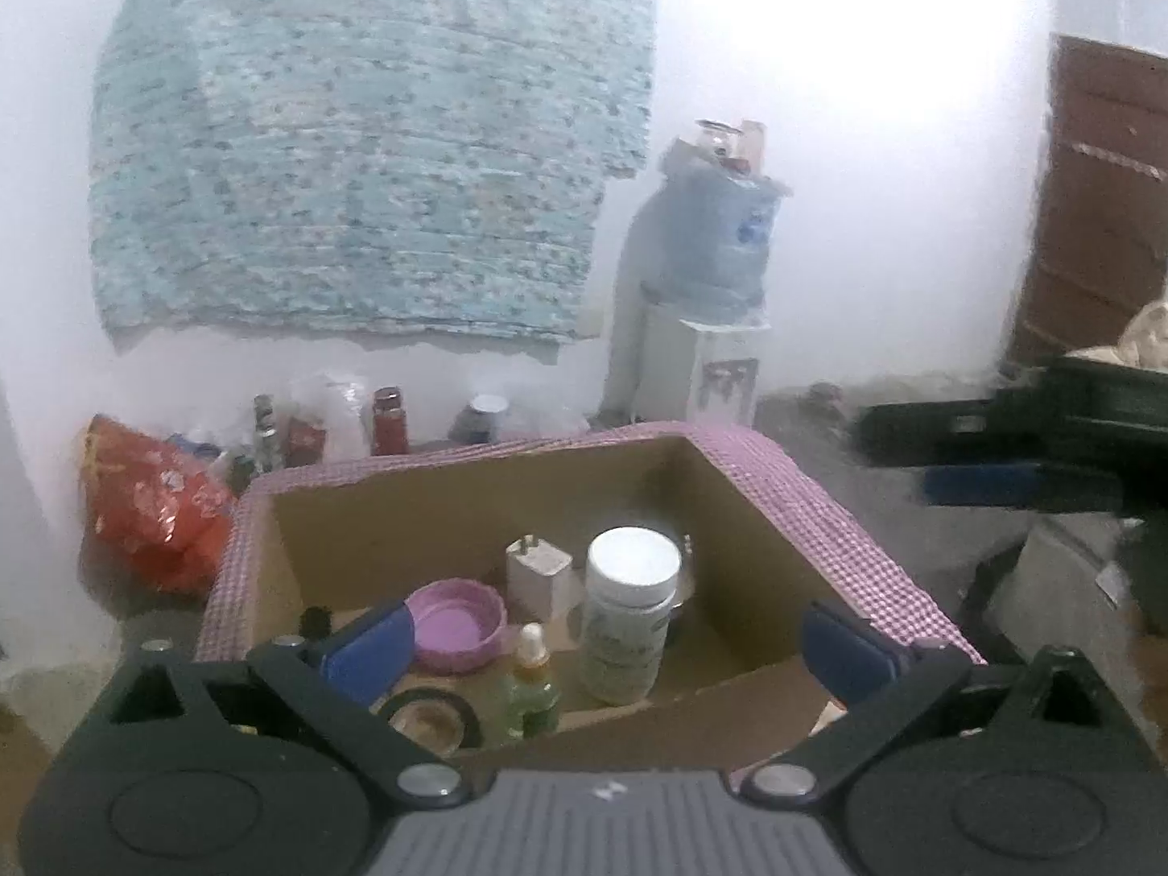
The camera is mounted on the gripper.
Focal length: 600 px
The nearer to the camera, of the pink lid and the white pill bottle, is the white pill bottle.
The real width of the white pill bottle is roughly 62mm.
